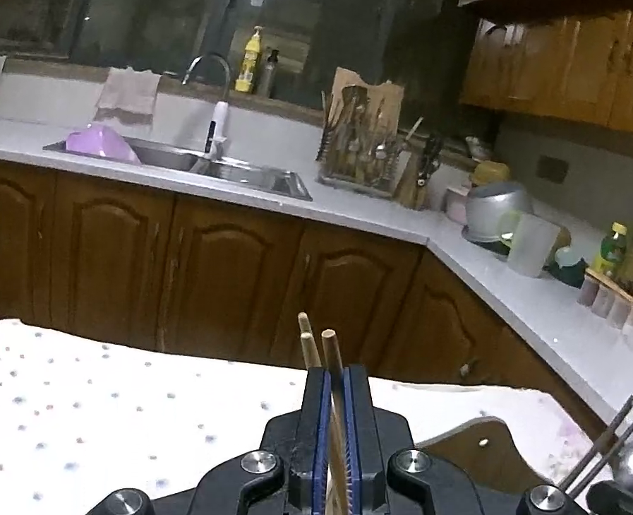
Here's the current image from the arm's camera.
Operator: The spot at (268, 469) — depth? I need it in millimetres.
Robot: Estimated at 76 mm.
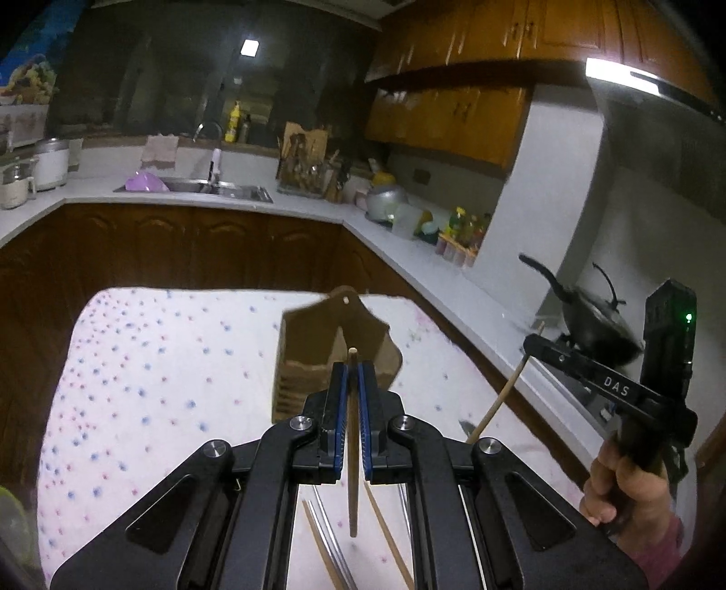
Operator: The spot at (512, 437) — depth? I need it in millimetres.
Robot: Estimated at 411 mm.
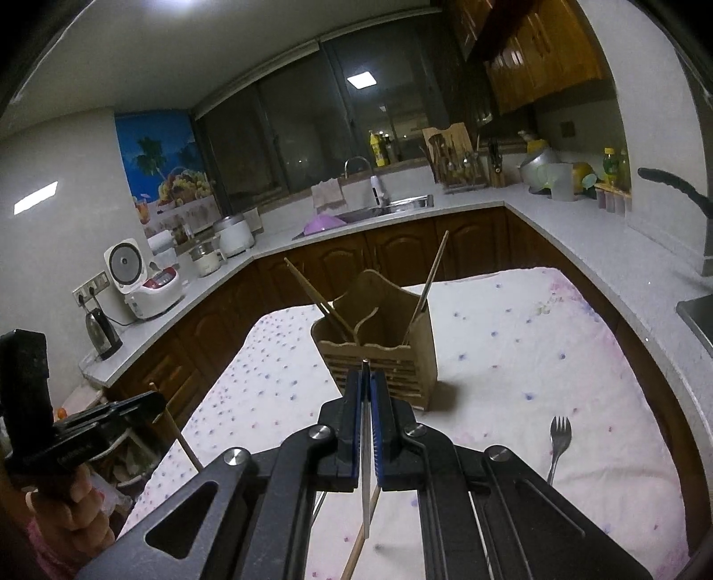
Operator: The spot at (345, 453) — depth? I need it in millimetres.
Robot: Estimated at 70 mm.
